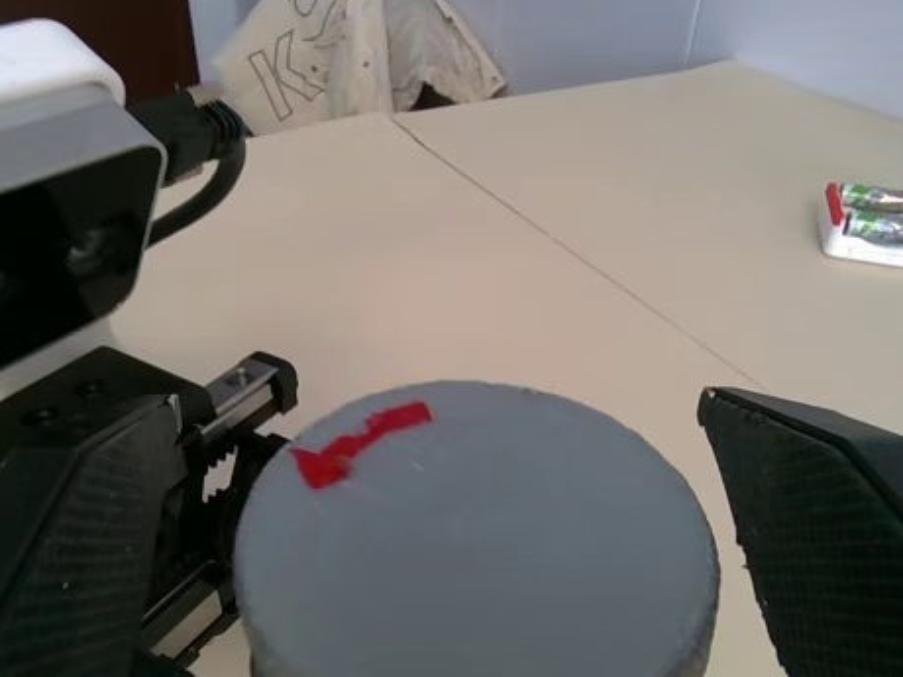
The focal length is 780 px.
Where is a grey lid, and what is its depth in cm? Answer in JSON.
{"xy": [481, 613], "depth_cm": 6.9}
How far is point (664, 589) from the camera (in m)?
0.07
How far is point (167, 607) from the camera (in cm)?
14.3
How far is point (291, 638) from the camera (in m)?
0.07
